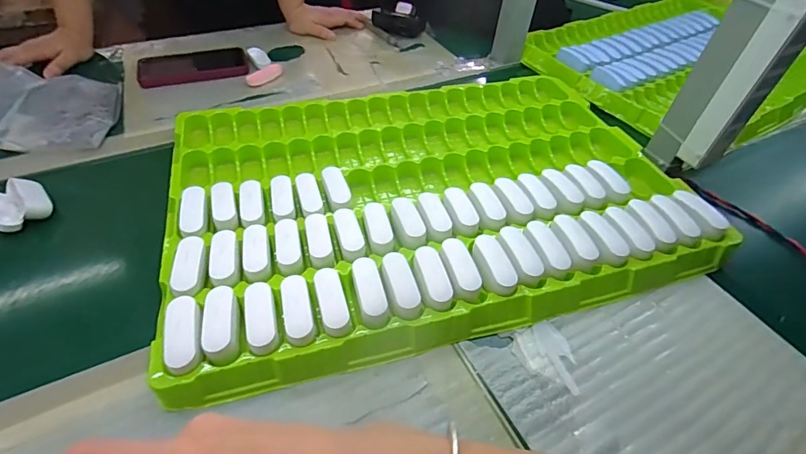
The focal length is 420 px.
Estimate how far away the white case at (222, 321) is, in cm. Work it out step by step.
Edges: (219, 286), (220, 365)
True span ~ 6.6 cm
Span in the image = sqrt((220 - 219)**2 + (365 - 286)**2) = 79 px
Depth = focal length * true span / span in the image = 420 * 6.6 / 79 = 35.1 cm
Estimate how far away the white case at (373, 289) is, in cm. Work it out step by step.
Edges: (362, 257), (378, 328)
True span ~ 6.5 cm
Span in the image = sqrt((378 - 362)**2 + (328 - 257)**2) = 73 px
Depth = focal length * true span / span in the image = 420 * 6.5 / 73 = 37.4 cm
